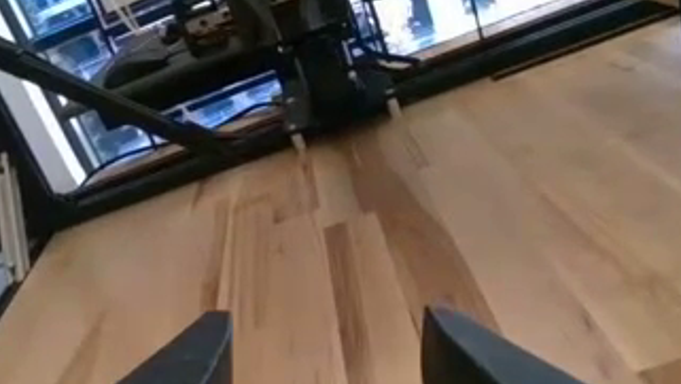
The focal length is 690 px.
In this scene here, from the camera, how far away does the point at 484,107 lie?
67.5 cm

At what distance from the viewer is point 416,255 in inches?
18.71

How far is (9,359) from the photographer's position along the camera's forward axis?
525mm

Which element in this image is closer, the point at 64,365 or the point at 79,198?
the point at 64,365

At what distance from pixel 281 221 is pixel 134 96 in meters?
0.554

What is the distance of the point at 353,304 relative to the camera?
0.448 metres

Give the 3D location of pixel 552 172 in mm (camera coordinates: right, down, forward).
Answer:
(151, -13, 519)

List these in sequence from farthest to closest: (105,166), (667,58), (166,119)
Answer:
(105,166)
(166,119)
(667,58)

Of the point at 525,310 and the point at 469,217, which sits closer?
the point at 525,310

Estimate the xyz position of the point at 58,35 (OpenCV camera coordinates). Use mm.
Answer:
(-1321, -736, 3108)

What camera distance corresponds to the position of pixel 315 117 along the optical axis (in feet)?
2.427

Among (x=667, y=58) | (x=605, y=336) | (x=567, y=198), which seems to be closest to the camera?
(x=605, y=336)

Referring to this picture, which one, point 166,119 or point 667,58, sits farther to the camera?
point 166,119

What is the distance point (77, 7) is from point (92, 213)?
261.5cm

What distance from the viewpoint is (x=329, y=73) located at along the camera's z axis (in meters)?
0.729

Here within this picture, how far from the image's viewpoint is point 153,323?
1.657ft

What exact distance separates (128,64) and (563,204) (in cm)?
79.4

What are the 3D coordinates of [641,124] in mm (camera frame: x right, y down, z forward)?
(222, -50, 542)

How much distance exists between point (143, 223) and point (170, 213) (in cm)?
3.1

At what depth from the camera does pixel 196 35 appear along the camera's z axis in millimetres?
573

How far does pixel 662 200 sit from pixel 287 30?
303mm

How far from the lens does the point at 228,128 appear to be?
0.799 meters

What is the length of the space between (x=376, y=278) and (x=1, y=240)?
0.449 metres
